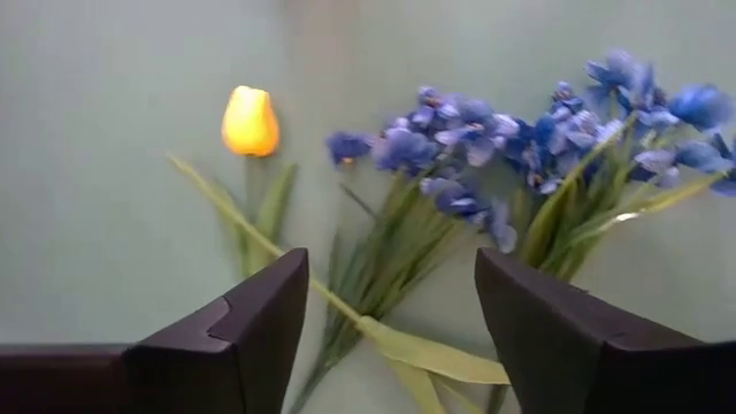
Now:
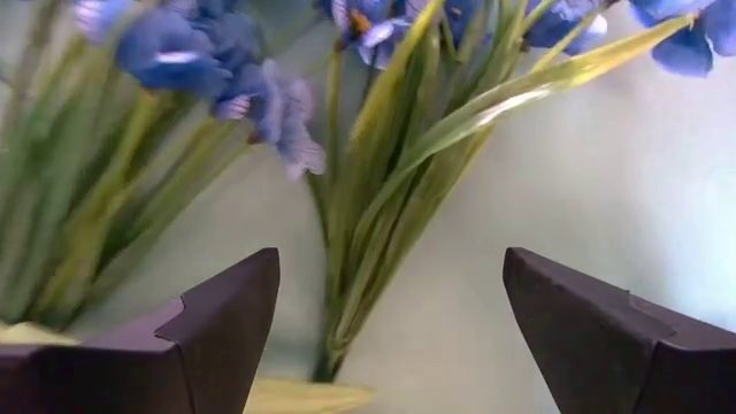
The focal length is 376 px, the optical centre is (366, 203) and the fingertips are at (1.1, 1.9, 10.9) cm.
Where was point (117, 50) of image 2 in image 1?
[436, 199]
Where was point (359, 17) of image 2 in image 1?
[538, 178]
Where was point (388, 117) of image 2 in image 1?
[547, 224]
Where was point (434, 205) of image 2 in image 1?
[575, 268]
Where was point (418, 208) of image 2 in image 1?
[566, 269]
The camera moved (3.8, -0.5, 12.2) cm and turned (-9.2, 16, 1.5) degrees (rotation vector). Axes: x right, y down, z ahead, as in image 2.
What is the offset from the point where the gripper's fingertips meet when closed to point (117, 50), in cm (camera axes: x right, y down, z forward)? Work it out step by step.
In image 1: (436, 199)
Lens distortion: small
Corrected for the turn = (436, 199) rotated by (9.2, -16, -1.5) degrees = (329, 138)
Disparity in x = 329 − 117 = 212 px
Pixels from centre = 329 − 366 = -37 px
Depth = (focal length × move right − pixels from centre × move ahead) ÷ disparity = (376 × 3.8 − (-37) × 12.2) ÷ 212 = (1428.8 − (-451.4)) ÷ 212 = 1880.2 ÷ 212 = 8.9 cm
Right of the camera = (x − centre x) × depth ÷ focal length = (117 − 366) × 8.9 ÷ 376 = -5.9 cm
Down from the camera = (y − centre y) × depth ÷ focal length = (50 − 203) × 8.9 ÷ 376 = -3.6 cm
Offset = (right, down, depth) − fingertips = (-5.9, -3.6, 8.9) − (1.1, 1.9, 10.9) = (-7.0, -5.5, -2.0) cm
Between the fingers? no
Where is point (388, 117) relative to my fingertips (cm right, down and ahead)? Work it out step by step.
In image 1: (547, 224)
Lens distortion: too large to triangulate
Depth by eye ≈ 11.4 cm
Right of the camera = (x − centre x) × depth ÷ focal length = (388 − 366) × 11.4 ÷ 376 = 0.7 cm
Down from the camera = (y − centre y) × depth ÷ focal length = (117 − 203) × 11.4 ÷ 376 = -2.6 cm
Offset = (right, down, depth) − fingertips = (0.7, -2.6, 11.4) − (1.1, 1.9, 10.9) = (-0.4, -4.5, 0.5) cm
Between the fingers? no
